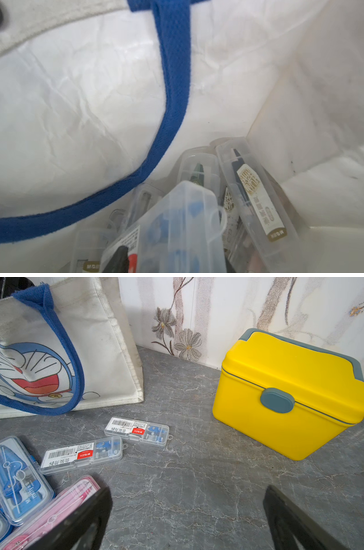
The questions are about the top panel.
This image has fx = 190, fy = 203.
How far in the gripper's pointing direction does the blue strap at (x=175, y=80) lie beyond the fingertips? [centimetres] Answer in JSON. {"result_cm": 5.9}
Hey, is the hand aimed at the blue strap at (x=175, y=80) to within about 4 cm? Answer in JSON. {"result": false}
